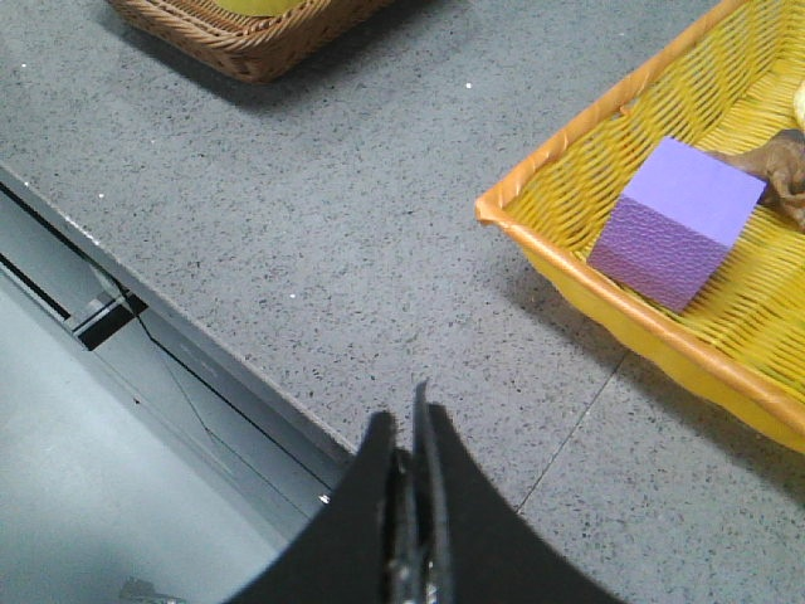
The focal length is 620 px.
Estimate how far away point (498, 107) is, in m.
0.487
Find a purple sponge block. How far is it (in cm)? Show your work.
Location: (681, 214)
Endpoints: (622, 194), (728, 251)
Apparent size = √((728 - 622)² + (251 - 194)²) = 120 px
Actual size ≈ 5.8 cm
Distance from the camera = focal length · actual size / apparent size = 620 · 5.8 / 120 = 30.0 cm
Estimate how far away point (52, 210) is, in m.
0.426
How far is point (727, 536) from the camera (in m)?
0.296
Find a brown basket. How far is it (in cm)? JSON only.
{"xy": [253, 49], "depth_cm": 43.2}
